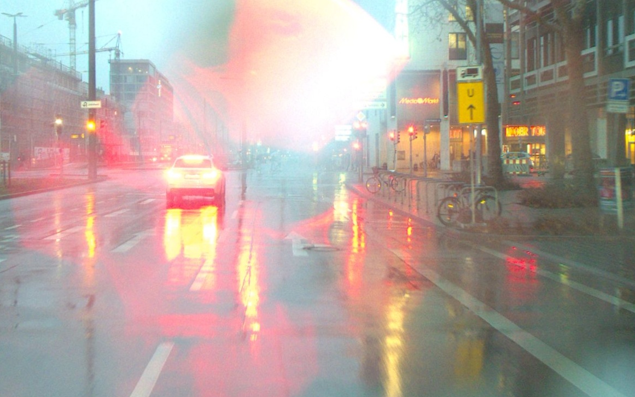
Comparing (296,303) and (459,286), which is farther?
(296,303)

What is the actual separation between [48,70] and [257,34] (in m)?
11.9

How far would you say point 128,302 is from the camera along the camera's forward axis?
5049 cm

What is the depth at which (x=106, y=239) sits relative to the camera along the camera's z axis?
50566 mm

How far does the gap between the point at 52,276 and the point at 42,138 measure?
7439mm

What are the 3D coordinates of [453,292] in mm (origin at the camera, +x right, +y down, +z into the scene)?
(3038, 2009, 19888)

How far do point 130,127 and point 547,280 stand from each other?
36266mm

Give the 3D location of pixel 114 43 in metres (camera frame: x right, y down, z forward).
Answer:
(-11.57, -8.40, 49.85)

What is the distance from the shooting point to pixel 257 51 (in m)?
50.5

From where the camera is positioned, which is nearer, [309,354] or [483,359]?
[483,359]

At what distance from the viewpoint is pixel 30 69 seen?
48.8 metres

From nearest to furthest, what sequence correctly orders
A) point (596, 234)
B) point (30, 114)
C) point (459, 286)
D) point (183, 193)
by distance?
point (596, 234)
point (459, 286)
point (183, 193)
point (30, 114)

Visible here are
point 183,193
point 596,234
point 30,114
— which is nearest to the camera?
point 596,234

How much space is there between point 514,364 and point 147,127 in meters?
35.0

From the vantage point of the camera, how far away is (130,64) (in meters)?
50.2

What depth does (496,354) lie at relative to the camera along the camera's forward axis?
19.8 metres

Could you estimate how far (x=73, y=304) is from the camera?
4976 cm

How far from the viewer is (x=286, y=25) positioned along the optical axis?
50.5 m

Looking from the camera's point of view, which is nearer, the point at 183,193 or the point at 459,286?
the point at 459,286

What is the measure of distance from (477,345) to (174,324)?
12903 mm

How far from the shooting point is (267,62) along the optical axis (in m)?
50.9

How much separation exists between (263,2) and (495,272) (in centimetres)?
3341

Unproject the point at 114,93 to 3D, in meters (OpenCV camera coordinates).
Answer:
(-11.64, -5.70, 50.18)
